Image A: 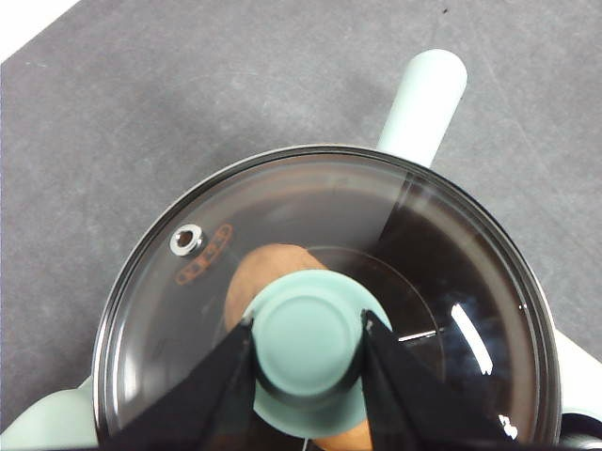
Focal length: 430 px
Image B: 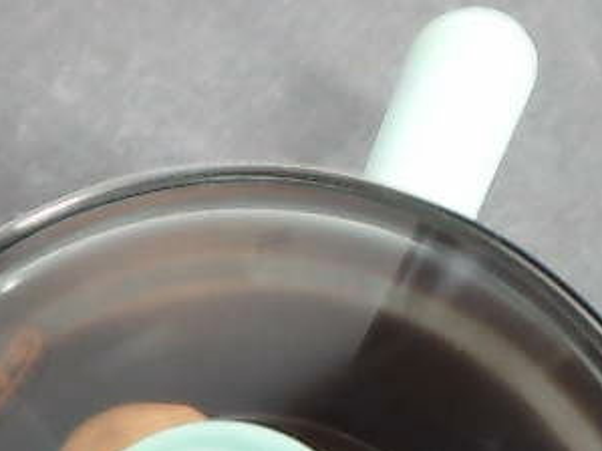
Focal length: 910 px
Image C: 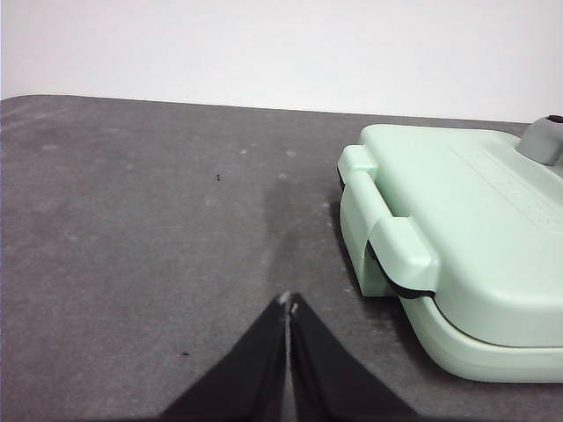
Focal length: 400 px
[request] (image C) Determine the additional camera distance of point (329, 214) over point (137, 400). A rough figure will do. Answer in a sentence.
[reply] Depth difference is 19 centimeters.
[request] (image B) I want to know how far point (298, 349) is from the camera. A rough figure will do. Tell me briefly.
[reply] 17 centimeters from the camera.
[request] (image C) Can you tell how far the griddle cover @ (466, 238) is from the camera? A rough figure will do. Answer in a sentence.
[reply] The camera is 23 centimeters from the griddle cover @ (466, 238).
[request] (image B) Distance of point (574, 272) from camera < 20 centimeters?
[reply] No
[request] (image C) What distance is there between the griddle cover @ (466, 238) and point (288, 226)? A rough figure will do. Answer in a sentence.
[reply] It's about 19 centimeters.
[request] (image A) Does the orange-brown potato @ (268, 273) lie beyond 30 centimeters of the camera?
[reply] No
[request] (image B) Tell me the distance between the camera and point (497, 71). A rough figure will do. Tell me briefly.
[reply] 22 centimeters or so.
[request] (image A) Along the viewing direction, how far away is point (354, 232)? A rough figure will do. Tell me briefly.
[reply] About 17 centimeters from the camera.
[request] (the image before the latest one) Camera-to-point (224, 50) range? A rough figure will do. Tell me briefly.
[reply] Close to 39 centimeters.
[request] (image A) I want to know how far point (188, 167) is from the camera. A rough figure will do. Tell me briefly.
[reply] Close to 34 centimeters.
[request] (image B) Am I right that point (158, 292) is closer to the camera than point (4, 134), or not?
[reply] Yes
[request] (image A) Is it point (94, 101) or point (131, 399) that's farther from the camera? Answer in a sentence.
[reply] It's point (94, 101).
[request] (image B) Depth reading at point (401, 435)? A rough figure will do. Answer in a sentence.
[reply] Point (401, 435) sits about 16 centimeters away.
